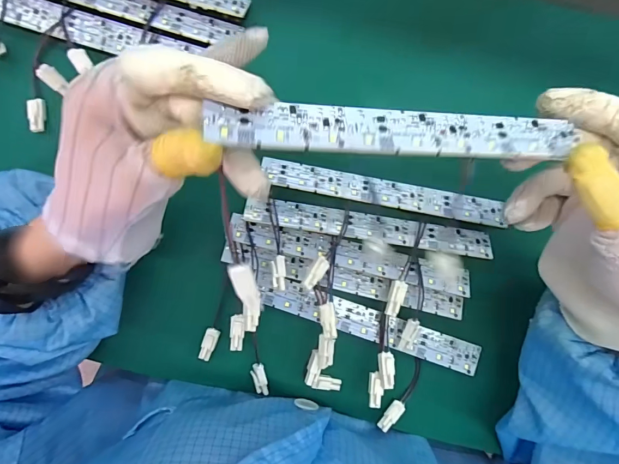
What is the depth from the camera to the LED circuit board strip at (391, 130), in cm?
18.0
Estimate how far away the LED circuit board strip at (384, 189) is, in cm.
29.0
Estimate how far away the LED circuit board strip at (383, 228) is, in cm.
29.2
